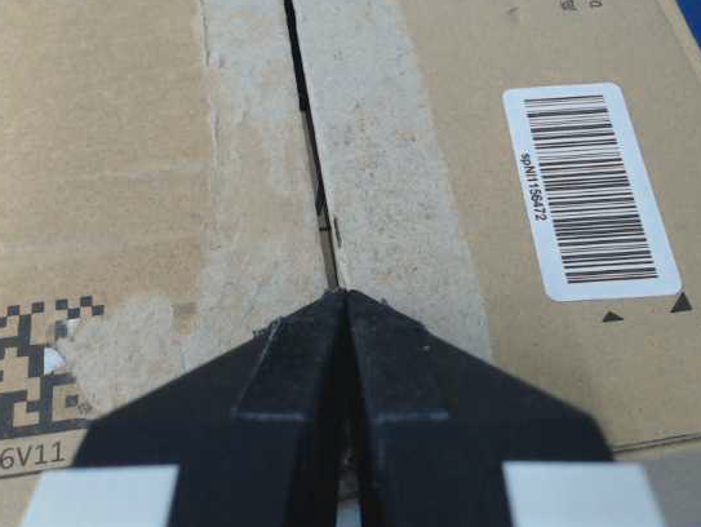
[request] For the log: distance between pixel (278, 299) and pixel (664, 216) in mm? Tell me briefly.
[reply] Approximately 79 mm.
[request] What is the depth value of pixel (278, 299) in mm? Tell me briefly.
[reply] About 167 mm.
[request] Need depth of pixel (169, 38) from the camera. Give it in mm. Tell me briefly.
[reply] Roughly 205 mm.
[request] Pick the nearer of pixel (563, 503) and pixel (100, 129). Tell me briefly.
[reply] Pixel (563, 503).
